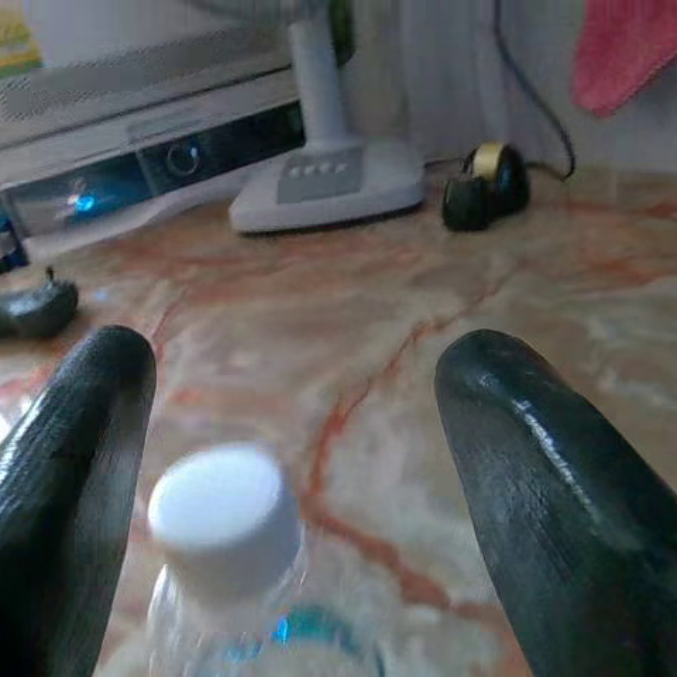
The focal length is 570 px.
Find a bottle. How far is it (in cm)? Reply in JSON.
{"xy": [241, 607], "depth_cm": 11.1}
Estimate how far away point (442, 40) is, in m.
0.766
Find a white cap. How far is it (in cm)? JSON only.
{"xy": [224, 525], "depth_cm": 10.7}
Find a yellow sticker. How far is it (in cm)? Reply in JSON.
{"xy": [6, 50], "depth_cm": 79.6}
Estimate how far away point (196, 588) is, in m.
0.109
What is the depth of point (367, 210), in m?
0.629
